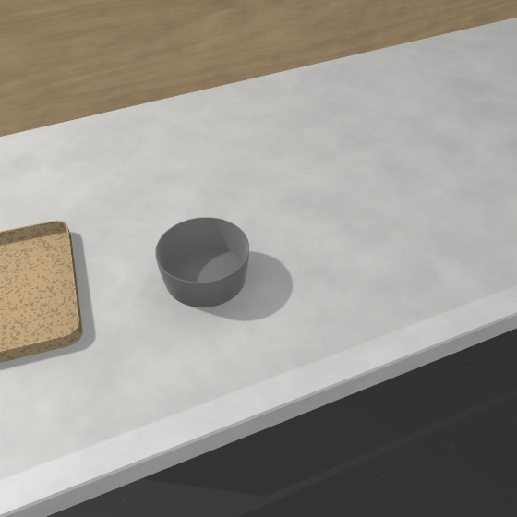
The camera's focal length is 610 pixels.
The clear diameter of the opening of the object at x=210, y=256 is 9.5 cm.
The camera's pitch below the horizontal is 45°.
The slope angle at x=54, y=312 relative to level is 0°.
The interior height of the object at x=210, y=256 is 4.0 cm.
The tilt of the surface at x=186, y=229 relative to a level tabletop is 86°.
